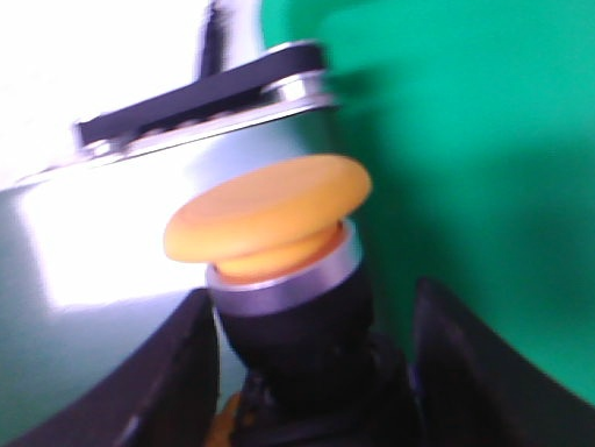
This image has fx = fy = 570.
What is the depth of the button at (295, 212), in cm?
10.9
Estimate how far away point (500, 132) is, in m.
0.266
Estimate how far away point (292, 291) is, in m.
0.099
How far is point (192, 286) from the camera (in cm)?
21.3
